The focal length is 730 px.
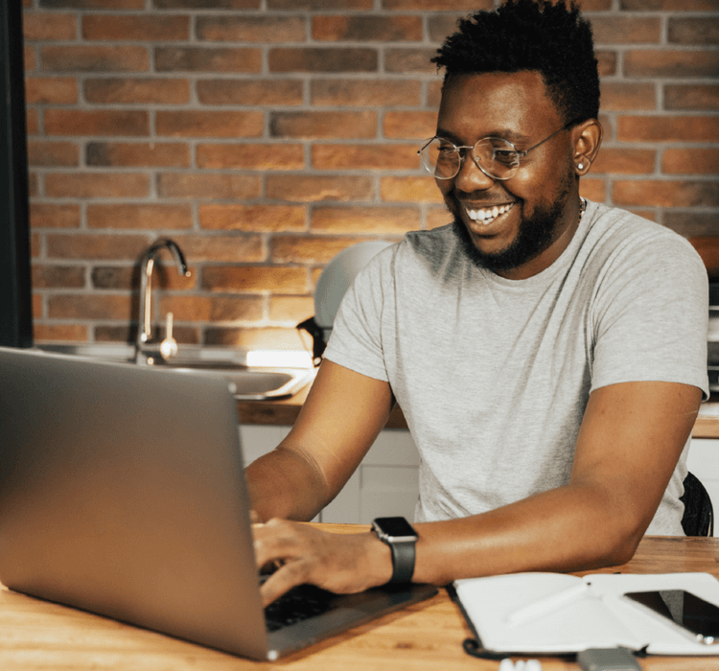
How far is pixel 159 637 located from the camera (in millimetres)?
665

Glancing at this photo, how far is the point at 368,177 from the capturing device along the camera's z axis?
217cm

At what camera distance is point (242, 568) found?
57 cm

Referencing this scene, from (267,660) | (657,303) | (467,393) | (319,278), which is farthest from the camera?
(319,278)

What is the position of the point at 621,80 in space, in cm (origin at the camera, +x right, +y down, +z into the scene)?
(76, -74, 211)

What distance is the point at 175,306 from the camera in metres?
2.25

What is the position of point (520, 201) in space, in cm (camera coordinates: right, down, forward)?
(26, -22, 117)

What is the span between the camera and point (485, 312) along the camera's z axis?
1220mm

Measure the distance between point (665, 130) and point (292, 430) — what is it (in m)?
1.57

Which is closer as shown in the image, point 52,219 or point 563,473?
point 563,473

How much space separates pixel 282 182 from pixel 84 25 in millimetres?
754

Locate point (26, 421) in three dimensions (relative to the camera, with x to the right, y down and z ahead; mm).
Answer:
(-307, 79, 671)

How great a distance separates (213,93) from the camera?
218 centimetres

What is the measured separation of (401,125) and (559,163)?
1.07 m

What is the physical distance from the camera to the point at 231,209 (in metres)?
2.21

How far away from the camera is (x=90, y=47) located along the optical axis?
2188 millimetres

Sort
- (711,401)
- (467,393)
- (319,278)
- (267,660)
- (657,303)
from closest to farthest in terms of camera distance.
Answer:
(267,660)
(657,303)
(467,393)
(711,401)
(319,278)

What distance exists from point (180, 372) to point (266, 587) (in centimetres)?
24

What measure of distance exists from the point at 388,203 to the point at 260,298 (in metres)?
0.49

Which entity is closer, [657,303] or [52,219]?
[657,303]

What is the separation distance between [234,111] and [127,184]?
1.30 feet

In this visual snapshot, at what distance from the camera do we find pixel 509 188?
1153 millimetres

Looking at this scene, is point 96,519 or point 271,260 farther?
point 271,260
